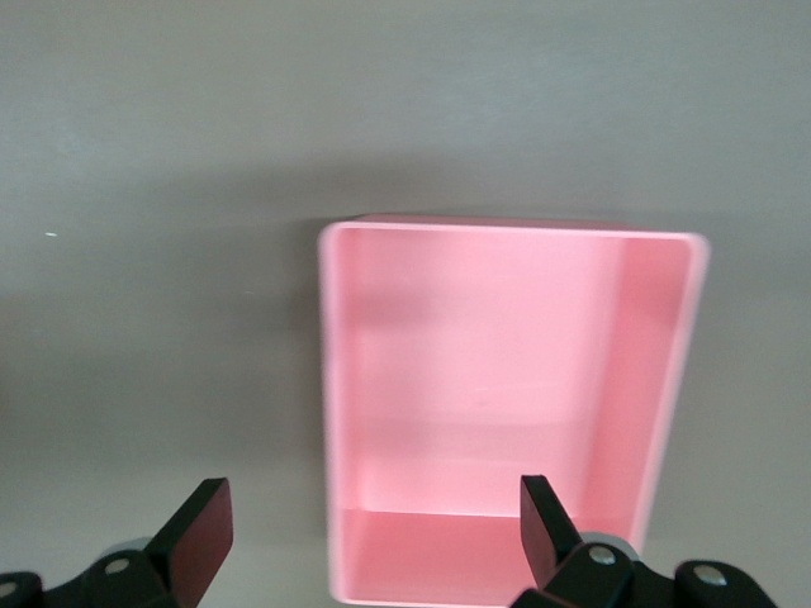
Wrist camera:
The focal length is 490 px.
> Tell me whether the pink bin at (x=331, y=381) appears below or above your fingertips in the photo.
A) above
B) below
A)
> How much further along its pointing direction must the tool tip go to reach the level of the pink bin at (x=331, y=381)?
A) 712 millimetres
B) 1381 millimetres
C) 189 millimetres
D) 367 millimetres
C)
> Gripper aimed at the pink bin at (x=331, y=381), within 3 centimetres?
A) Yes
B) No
B)
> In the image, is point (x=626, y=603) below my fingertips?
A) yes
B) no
A)
